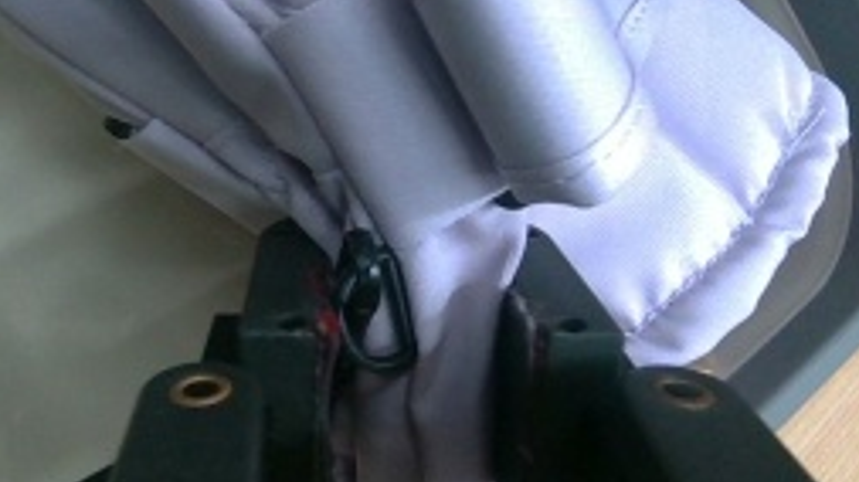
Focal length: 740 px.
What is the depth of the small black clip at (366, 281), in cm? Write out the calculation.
True size ≈ 1.6 cm
Edges: (355, 231), (387, 370)
Size in pixels = sqrt((387 - 355)^2 + (370 - 231)^2) = 143 px
Depth = focal length * true size / size in pixels = 740 * 1.6 / 143 = 8.3 cm
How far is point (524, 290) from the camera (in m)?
0.084
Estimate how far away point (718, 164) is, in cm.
10.7
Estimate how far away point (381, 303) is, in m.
0.085
